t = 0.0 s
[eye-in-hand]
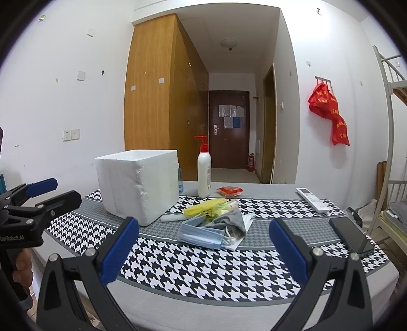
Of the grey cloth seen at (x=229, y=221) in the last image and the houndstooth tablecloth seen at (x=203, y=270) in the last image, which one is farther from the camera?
grey cloth

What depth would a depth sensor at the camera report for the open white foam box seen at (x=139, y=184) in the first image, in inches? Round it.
12

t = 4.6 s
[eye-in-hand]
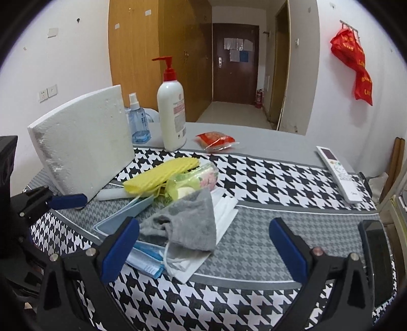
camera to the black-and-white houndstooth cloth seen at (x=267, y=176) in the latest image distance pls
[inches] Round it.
10

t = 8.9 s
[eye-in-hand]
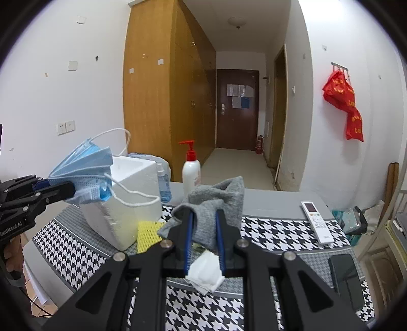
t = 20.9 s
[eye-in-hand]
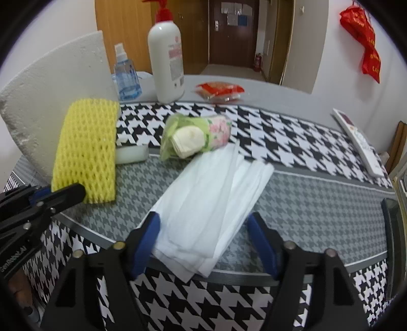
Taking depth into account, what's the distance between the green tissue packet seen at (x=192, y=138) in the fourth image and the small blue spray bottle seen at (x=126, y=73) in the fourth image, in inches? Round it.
9

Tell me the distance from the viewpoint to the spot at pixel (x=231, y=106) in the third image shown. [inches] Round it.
139

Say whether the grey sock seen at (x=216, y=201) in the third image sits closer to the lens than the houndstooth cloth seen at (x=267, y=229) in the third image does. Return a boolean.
True

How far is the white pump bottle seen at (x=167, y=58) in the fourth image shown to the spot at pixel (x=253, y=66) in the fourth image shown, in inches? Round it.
145

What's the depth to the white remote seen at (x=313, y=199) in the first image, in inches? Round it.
16

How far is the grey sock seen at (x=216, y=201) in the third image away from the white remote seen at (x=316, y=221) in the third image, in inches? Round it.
15

